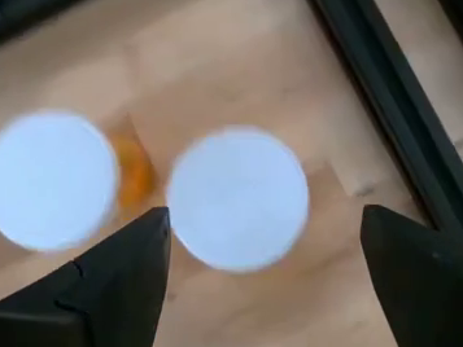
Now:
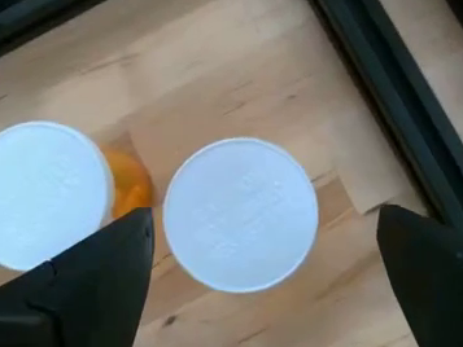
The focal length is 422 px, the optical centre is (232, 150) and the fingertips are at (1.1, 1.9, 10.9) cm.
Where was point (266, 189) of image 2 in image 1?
[261, 177]
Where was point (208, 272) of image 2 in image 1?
[207, 251]
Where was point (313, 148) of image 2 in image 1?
[305, 135]
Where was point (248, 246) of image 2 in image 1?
[245, 227]
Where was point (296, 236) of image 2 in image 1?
[287, 219]
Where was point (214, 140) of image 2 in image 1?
[213, 127]
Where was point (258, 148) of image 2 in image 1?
[255, 139]
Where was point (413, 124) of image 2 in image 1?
[399, 115]
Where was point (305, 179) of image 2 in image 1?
[297, 166]
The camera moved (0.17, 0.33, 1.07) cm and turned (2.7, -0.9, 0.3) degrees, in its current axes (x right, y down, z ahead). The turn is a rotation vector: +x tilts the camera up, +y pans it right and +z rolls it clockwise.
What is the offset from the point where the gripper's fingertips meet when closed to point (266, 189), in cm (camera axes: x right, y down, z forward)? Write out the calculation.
Same point in image 1: (261, 177)
Lens distortion: small
With the camera's turn undone = (261, 177) rotated by (-2.7, 0.9, -0.3) degrees = (268, 197)
Shift in y = 197 - 189 = 8 px, too small to triangulate
Estimated depth ≈ 11.6 cm
Right of the camera = (x - centre x) · depth / focal length = (266 - 232) · 11.6 / 422 = 0.9 cm
Down from the camera = (y - centre y) · depth / focal length = (189 - 150) · 11.6 / 422 = 1.1 cm
From the fingertips = (right, down, depth) - fingertips = (0.9, 1.1, 11.6) - (1.1, 1.9, 10.9) = (-0.2, -0.8, 0.7) cm
Would the fingertips close on that exact spot? maybe
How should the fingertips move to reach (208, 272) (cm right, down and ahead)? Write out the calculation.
Same point in image 1: (207, 251)
Lens distortion: small
With the camera's turn undone = (207, 251) rotated by (-2.7, 0.9, -0.3) degrees = (214, 272)
Shift in x = 214 - 208 = 6 px, too small to triangulate
Estimated depth ≈ 11.3 cm
Right of the camera = (x - centre x) · depth / focal length = (208 - 232) · 11.3 / 422 = -0.6 cm
Down from the camera = (y - centre y) · depth / focal length = (272 - 150) · 11.3 / 422 = 3.3 cm
From the fingertips = (right, down, depth) - fingertips = (-0.6, 3.3, 11.3) - (1.1, 1.9, 10.9) = (-1.7, 1.4, 0.4) cm
Would the fingertips close on that exact spot? maybe
